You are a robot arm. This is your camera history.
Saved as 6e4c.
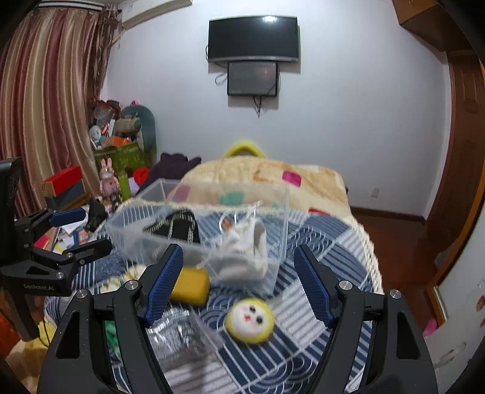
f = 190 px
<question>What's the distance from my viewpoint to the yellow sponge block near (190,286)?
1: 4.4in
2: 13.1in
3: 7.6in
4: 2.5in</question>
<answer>3</answer>
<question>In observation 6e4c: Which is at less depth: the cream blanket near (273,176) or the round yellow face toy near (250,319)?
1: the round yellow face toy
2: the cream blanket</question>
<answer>1</answer>
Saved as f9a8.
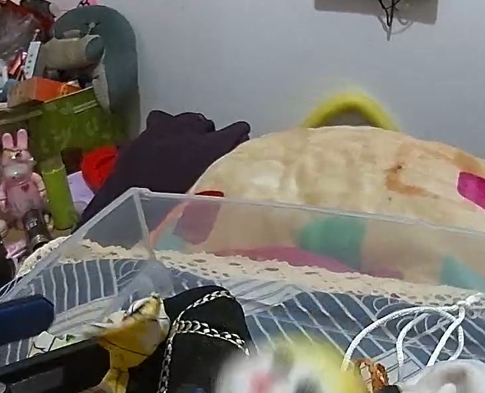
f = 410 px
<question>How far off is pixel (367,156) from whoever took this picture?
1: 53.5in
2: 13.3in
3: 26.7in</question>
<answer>3</answer>
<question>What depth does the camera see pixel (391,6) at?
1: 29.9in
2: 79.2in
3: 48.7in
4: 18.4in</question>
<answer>3</answer>
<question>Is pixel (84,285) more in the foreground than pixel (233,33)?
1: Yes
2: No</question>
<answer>1</answer>
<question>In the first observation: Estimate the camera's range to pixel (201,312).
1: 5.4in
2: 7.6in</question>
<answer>2</answer>
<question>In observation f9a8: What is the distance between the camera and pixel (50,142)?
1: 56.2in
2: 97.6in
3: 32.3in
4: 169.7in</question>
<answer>1</answer>
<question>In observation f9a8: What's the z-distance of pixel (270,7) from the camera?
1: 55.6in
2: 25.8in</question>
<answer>1</answer>
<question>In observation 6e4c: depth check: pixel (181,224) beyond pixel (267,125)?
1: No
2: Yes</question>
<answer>1</answer>
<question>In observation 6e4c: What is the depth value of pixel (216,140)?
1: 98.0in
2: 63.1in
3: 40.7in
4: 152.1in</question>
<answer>2</answer>
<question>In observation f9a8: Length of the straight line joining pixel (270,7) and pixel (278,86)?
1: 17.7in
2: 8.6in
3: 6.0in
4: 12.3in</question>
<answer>4</answer>
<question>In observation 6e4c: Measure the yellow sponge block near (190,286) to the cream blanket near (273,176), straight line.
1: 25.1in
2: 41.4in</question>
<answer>1</answer>
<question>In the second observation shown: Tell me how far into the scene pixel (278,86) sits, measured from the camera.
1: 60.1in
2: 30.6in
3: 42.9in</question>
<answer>1</answer>
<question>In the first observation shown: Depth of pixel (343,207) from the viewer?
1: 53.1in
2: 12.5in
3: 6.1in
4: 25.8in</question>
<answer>4</answer>
